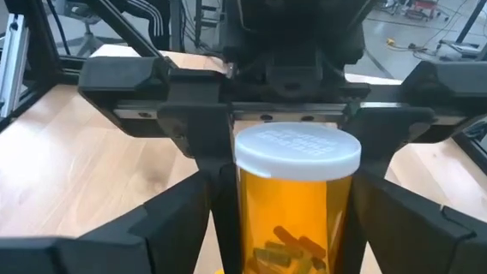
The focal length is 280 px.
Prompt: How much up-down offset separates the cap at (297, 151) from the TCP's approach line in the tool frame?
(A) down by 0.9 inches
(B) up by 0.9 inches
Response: B

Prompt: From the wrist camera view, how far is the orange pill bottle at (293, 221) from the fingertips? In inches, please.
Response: 0.8 inches

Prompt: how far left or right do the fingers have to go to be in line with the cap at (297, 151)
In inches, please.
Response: right by 0.1 inches

